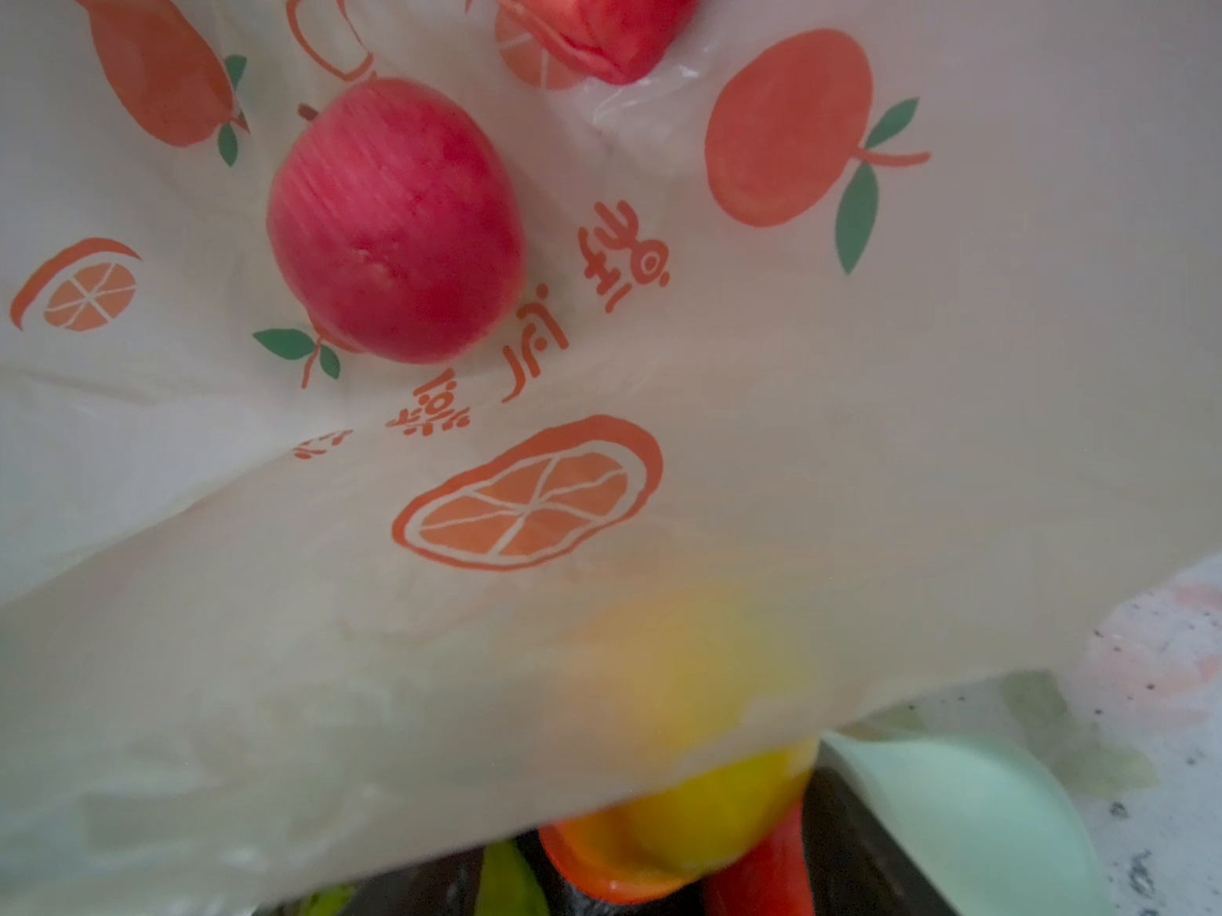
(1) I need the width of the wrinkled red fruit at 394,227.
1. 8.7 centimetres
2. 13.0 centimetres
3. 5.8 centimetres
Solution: 3
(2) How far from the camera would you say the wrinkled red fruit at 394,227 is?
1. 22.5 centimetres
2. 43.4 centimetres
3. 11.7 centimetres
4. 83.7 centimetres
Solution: 3
